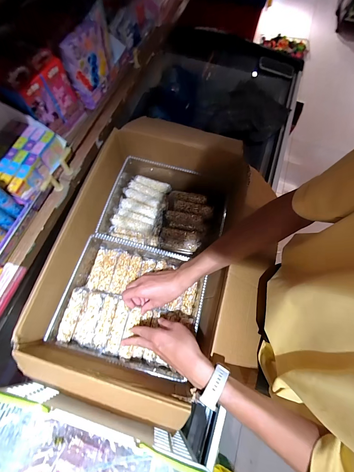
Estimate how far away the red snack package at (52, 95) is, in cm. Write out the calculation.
Edges: (36, 73), (72, 127)
Real span ≈ 13.8 cm
Span in pixels = √((72 − 36)² + (127 − 73)²) = 65 px
Focal length ≈ 220 px
Distance from the camera = focal length × real span / span in pixels = 220 × 13.8 / 65 = 46.7 cm
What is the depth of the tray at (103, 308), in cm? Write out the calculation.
Edges: (66, 285), (198, 327)
Real span ≈ 32.0 cm
Span in pixels = √((198 − 66)² + (327 − 285)²) = 139 px
Distance from the camera = focal length × real span / span in pixels = 220 × 32.0 / 139 = 50.6 cm
